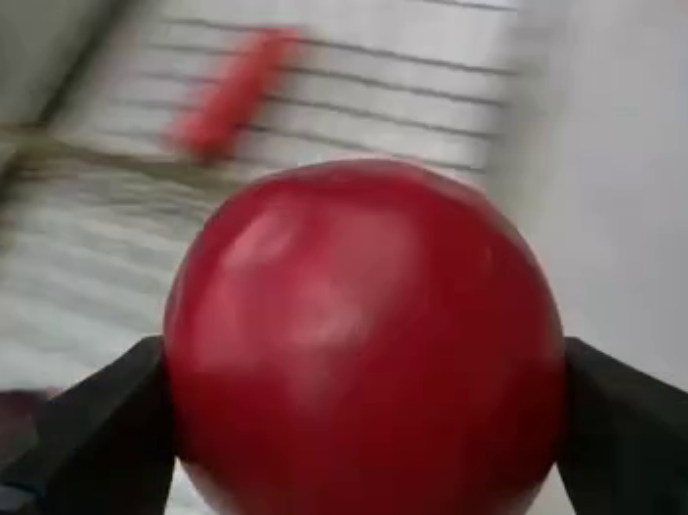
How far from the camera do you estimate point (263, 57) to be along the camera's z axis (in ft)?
1.26

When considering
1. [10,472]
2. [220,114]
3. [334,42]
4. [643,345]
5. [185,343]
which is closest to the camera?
[10,472]

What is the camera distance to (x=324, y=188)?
3.36 inches

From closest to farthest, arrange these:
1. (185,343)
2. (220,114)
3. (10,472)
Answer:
(10,472) → (185,343) → (220,114)

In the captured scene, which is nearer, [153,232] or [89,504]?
[89,504]

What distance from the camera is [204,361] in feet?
0.26

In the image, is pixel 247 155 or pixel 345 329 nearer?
pixel 345 329

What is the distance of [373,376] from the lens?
7.3cm

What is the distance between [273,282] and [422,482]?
0.03 m

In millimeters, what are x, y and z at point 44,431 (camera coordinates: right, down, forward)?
(-34, 20, 69)

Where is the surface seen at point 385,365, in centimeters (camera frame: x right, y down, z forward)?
(0.5, 1.2, 7.3)

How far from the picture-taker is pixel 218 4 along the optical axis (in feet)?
1.49

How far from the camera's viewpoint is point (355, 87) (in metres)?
0.41

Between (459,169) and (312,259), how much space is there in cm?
31.2

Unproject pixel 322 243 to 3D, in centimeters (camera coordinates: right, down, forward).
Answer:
(-0.3, -0.2, 7.9)

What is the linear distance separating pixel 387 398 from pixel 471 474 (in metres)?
0.01

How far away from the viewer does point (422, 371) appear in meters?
0.07

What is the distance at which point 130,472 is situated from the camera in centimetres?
7.9

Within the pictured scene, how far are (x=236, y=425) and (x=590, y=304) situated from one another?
29.2cm

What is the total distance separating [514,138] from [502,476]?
328mm

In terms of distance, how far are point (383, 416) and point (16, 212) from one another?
0.38 m

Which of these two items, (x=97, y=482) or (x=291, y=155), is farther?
(x=291, y=155)

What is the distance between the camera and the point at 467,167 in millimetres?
378
